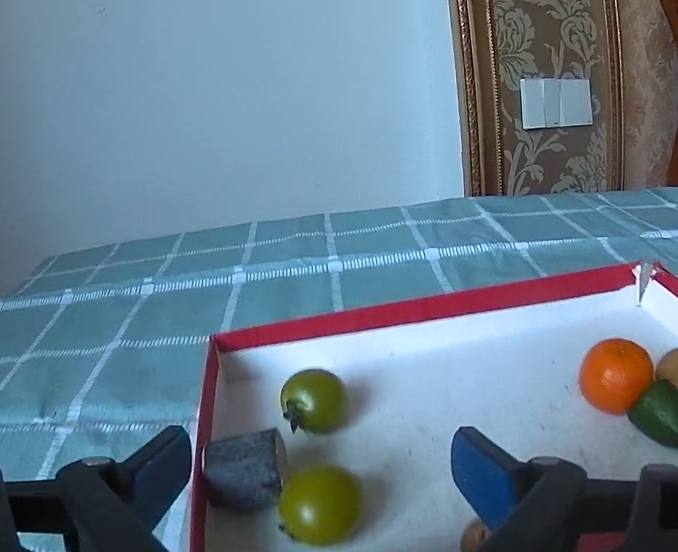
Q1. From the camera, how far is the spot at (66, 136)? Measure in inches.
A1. Roughly 28.5 inches.

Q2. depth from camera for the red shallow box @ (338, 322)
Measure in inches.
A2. Roughly 12.9 inches.

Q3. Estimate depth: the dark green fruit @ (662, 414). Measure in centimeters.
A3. Roughly 22.4 centimeters.

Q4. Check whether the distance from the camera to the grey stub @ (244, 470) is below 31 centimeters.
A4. Yes.

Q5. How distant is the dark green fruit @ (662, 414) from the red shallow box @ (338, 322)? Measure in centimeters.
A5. Roughly 19.9 centimeters.

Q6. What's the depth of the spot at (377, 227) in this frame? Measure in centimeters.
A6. Roughly 58.6 centimeters.

